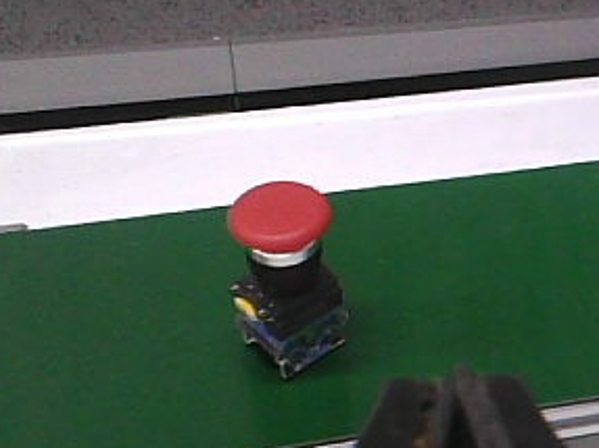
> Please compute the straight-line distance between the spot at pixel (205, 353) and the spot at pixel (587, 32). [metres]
~0.376 m
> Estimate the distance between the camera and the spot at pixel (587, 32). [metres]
0.671 m.
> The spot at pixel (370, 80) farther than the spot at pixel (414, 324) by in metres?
I'd say 0.249 m.
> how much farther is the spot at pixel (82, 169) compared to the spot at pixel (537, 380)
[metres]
By about 0.242 m.
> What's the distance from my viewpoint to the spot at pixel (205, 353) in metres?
Close to 0.438 m.
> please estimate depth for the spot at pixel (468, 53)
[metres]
About 0.677 m from the camera.
